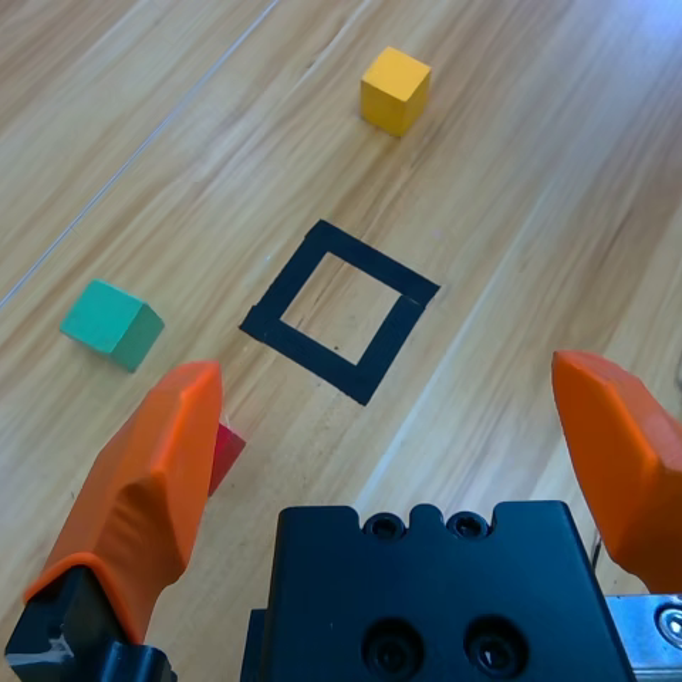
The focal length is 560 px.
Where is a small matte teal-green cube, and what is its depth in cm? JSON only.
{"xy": [110, 320], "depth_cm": 34.5}
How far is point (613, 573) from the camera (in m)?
0.328
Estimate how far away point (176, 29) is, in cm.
47.5
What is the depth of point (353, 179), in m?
0.425
